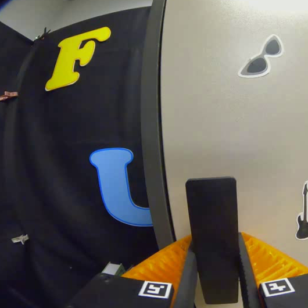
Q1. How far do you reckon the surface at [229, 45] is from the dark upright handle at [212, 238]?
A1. about 16.5 centimeters

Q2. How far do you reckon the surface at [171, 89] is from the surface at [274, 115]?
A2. about 8.3 centimeters

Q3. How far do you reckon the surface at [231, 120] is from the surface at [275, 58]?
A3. about 7.5 centimeters

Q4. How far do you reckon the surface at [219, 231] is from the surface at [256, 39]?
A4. about 17.3 centimeters

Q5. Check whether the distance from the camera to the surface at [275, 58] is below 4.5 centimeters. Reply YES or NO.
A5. NO

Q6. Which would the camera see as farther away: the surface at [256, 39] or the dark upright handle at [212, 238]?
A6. the surface at [256, 39]

